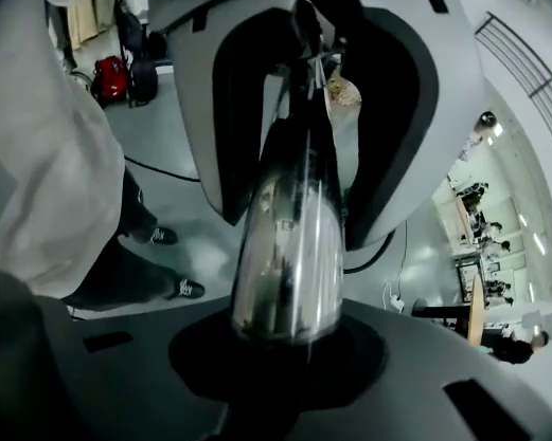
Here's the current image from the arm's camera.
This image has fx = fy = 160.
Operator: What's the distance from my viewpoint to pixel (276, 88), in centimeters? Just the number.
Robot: 185.1
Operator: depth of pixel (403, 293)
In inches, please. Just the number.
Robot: 56.9
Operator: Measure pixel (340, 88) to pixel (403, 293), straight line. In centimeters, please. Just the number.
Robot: 307.6
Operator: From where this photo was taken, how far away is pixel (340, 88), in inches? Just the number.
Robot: 80.0
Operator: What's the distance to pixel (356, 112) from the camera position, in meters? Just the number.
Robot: 2.471
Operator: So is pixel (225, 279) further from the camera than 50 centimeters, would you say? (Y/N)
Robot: Y.
